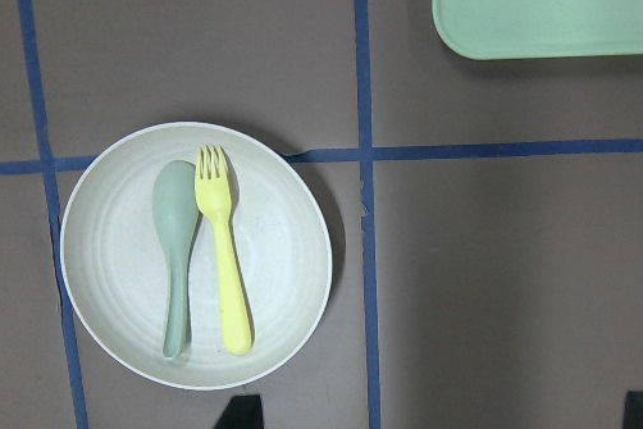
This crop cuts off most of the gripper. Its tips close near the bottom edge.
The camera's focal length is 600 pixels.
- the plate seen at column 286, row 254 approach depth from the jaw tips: 12.0 in.
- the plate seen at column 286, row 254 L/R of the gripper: Left.
